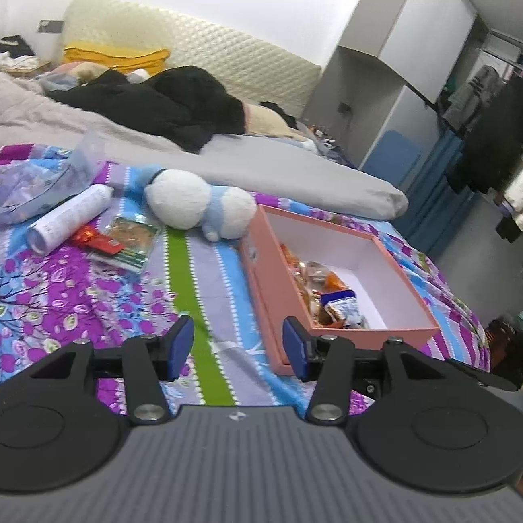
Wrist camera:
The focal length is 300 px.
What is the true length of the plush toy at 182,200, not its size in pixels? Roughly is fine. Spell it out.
two hundred thirty-two millimetres
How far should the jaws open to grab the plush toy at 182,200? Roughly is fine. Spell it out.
one hundred thirteen millimetres
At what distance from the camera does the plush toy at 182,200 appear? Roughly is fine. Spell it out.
five hundred eighty-two millimetres
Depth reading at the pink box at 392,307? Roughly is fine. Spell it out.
six hundred thirty millimetres
